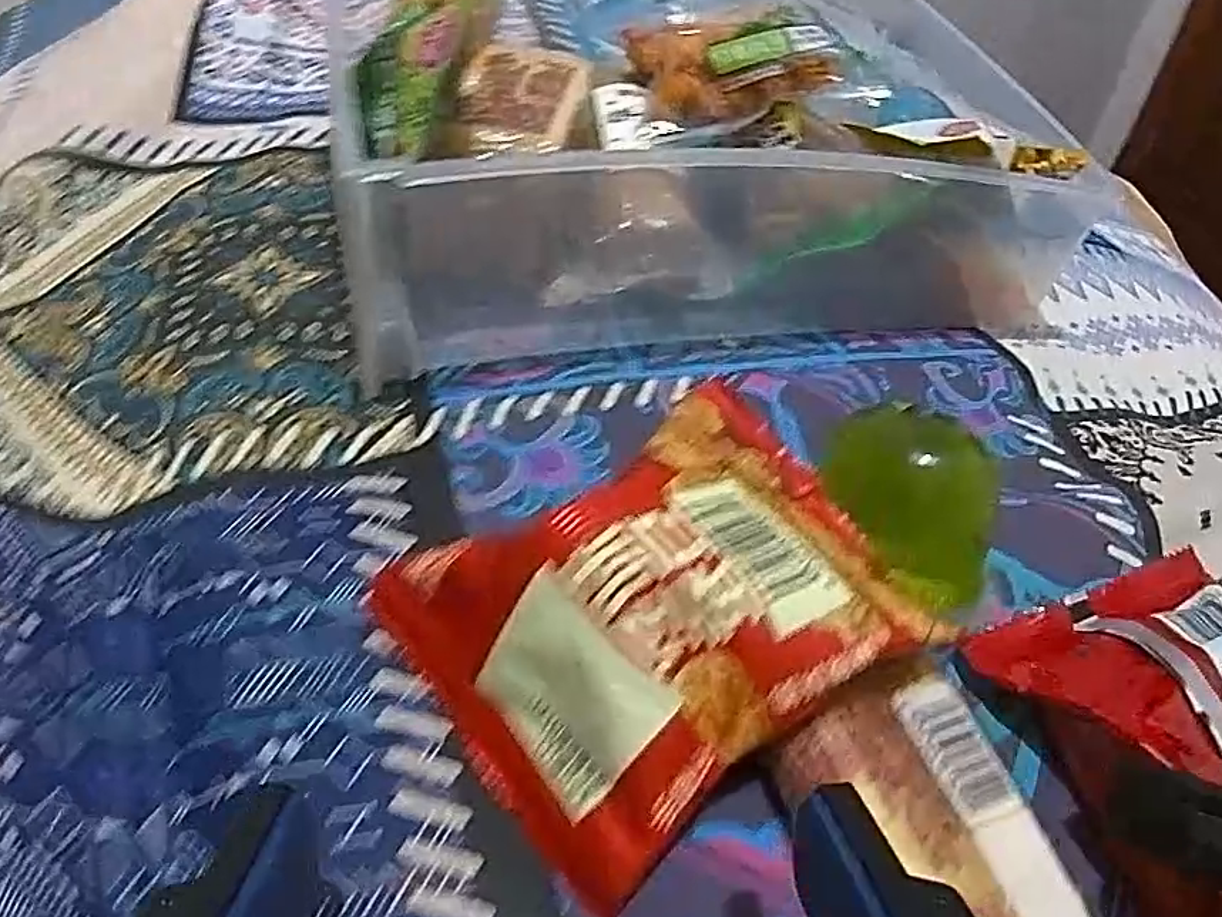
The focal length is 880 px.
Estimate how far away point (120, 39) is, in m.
0.340
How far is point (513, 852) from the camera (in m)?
0.154
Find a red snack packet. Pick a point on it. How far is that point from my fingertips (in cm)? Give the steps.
Where the fingertips would meet: at (558, 801), depth ≈ 13.1 cm
Red snack packet: at (617, 647), depth ≈ 14.3 cm
Forward = object depth − fingertip depth = 14.3 − 13.1 = 1.2 cm
Right of the fingertips ≈ 1.0 cm
Down from the fingertips ≈ -2.3 cm
Straight-line distance = √(forward² + right² + down²) = √(1.2² + 1.0² + (-2.3)²) = 2.8 cm
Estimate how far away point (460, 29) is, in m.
0.196
